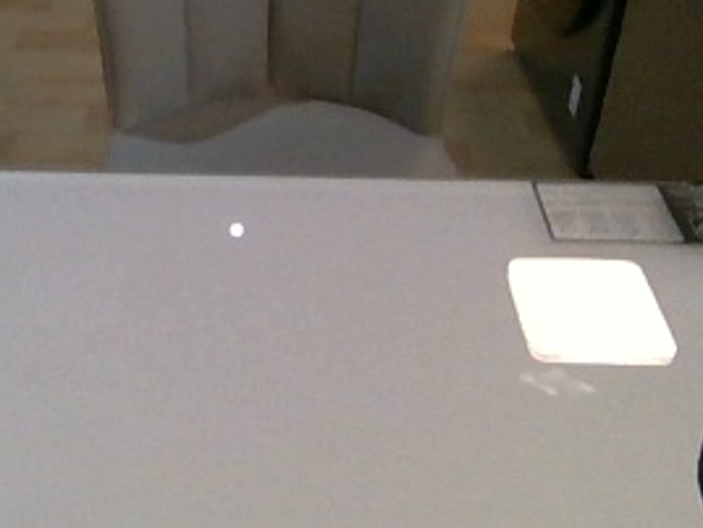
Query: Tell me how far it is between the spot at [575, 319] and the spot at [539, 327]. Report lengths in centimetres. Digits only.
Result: 3
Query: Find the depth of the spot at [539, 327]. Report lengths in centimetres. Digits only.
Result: 68
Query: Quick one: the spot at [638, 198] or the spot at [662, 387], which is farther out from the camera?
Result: spot at [638, 198]
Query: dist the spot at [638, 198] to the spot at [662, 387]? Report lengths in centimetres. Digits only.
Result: 20
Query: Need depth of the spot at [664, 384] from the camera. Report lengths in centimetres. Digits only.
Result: 65
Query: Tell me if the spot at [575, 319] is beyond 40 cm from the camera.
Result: yes
